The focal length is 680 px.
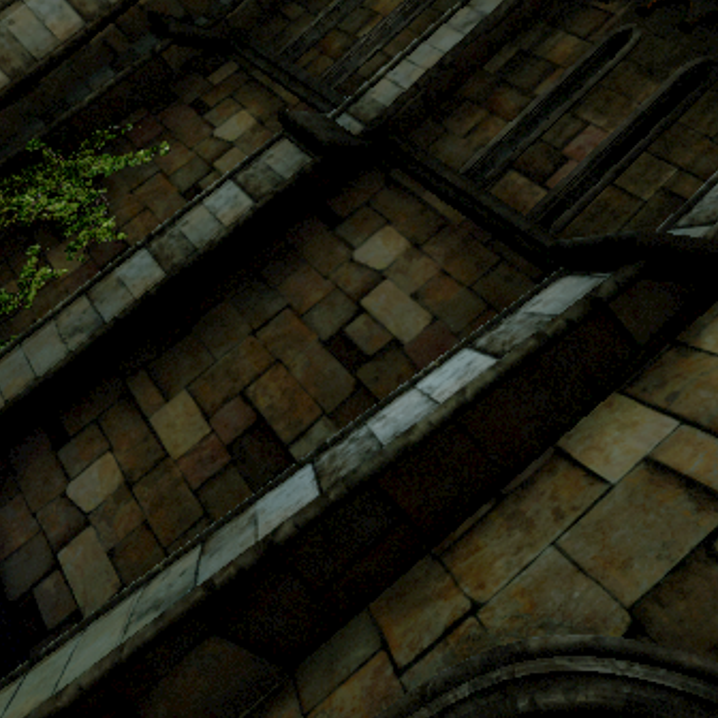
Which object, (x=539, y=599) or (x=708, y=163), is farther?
(x=708, y=163)

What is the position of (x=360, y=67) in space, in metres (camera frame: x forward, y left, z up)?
(8.30, -0.02, 3.67)

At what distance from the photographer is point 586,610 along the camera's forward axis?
9.10 ft

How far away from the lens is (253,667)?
3.59 m

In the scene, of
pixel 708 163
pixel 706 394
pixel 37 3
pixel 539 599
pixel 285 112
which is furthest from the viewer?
pixel 37 3

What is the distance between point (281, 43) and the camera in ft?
29.9

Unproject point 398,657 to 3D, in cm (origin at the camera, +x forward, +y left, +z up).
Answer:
(322, -18, -134)

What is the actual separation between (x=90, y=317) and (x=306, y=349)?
7.23 feet

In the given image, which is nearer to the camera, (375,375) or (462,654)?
(462,654)

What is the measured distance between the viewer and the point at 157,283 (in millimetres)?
6713

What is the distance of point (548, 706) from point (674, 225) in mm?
3011

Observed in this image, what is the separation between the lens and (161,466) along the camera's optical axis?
6.32 metres

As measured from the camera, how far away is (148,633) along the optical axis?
3370 millimetres

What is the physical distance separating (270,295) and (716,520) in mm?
4981

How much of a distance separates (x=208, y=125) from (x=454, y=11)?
338 cm

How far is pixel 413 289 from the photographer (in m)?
6.45

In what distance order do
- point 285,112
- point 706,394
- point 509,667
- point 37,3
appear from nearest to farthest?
point 509,667 < point 706,394 < point 285,112 < point 37,3

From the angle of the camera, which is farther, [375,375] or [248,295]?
[248,295]

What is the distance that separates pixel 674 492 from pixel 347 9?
8.07 metres

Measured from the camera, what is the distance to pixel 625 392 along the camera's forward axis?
3.66 meters

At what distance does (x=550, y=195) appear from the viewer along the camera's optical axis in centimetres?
646

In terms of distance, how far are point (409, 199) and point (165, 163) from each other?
342cm

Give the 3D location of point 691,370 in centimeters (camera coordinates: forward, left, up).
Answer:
(346, -170, -5)
